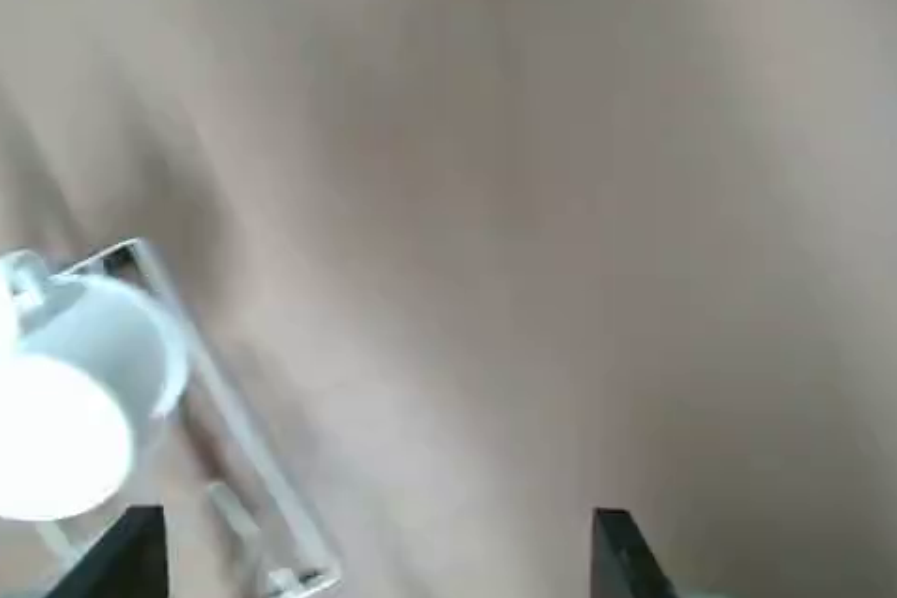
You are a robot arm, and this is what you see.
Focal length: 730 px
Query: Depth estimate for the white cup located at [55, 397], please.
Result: 9.7 in.
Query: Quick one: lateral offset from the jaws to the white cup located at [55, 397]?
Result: 4.6 in left.
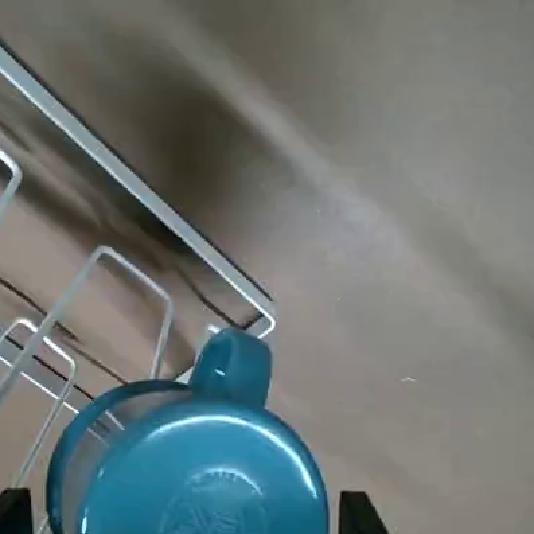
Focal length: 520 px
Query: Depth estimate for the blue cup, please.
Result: 4.9 in.
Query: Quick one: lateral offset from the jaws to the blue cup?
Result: 0.1 in right.
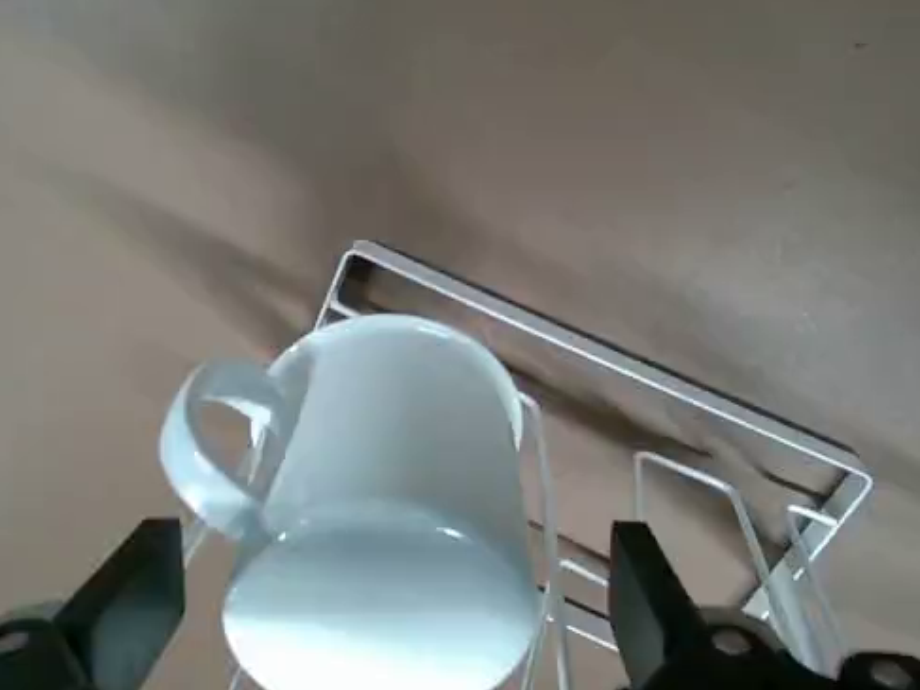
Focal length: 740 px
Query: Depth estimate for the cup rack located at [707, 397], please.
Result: 11.7 in.
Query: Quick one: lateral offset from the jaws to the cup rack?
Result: 4.5 in right.
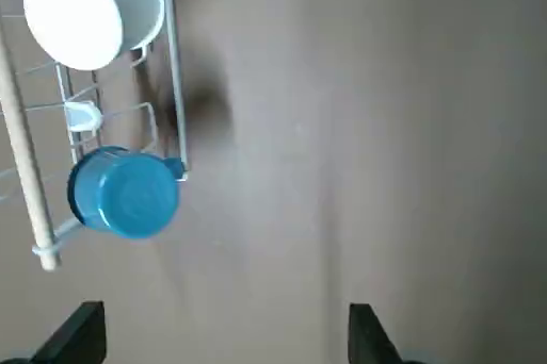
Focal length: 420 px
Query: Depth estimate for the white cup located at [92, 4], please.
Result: 9.9 in.
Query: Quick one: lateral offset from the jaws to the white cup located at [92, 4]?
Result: 3.6 in left.
